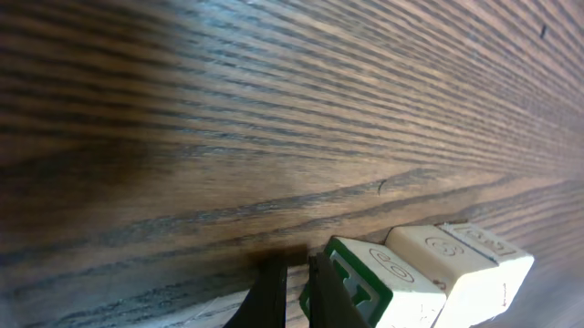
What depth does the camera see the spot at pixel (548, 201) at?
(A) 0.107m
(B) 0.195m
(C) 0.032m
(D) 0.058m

(B)

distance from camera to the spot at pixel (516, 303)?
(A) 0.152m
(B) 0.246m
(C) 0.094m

(B)

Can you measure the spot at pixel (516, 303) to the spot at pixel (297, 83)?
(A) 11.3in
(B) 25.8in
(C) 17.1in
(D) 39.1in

(A)

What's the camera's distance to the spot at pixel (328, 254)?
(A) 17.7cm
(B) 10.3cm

(B)

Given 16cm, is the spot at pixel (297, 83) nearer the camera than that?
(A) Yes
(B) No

(A)

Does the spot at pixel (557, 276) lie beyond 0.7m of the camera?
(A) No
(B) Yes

(A)

